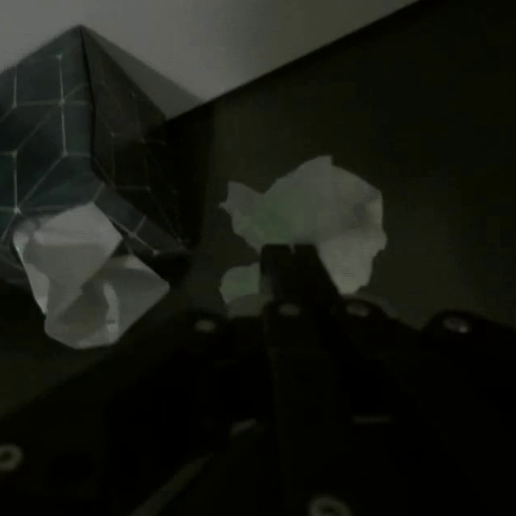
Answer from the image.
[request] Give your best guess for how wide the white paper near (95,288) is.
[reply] 0.09 meters
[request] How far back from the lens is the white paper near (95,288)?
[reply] 0.37 meters
